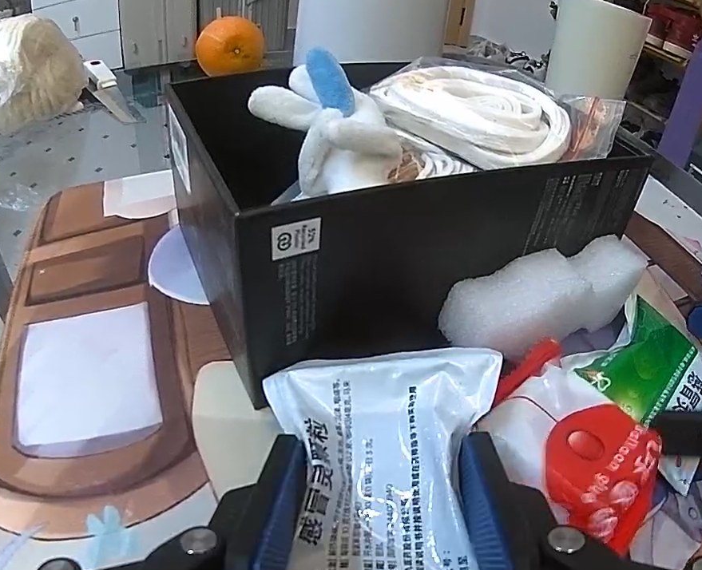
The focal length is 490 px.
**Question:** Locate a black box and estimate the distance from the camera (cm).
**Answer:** x=411, y=261, 14.7 cm

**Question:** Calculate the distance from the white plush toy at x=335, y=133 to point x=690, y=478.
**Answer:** 17.5 cm

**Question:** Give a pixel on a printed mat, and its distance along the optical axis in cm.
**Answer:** x=83, y=365, 16.3 cm

